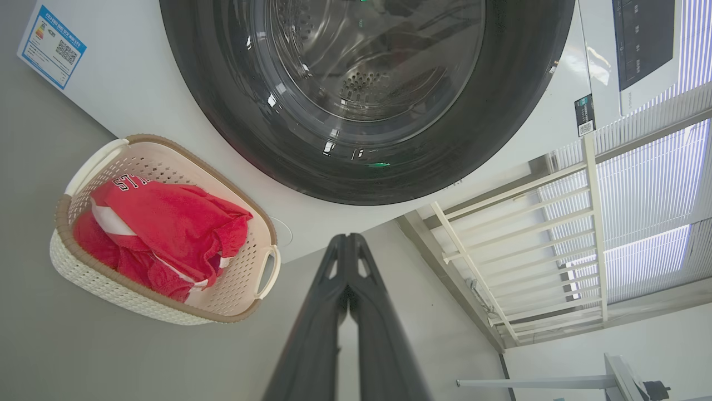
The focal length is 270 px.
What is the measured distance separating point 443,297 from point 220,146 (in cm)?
173.8

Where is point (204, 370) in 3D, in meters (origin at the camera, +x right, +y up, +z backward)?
(-0.255, -0.298, -0.450)

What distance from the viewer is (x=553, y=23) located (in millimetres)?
291

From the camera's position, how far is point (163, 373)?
401 mm

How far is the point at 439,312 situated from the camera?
5.312 feet

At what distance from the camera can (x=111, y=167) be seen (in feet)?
1.15

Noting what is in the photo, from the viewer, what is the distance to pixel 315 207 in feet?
1.77

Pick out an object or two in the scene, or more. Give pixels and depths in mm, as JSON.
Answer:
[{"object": "basket", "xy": [139, 301], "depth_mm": 338}]

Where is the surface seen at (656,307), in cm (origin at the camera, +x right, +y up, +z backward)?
(244.4, -92.2, -206.4)

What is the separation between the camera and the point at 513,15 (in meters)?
0.30

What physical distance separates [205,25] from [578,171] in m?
1.83

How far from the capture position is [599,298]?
2.12m

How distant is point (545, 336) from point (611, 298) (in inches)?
25.47

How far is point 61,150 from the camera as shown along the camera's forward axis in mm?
402

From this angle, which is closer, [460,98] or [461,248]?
[460,98]

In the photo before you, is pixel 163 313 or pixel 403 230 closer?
pixel 163 313

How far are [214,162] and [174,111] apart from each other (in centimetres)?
10.2
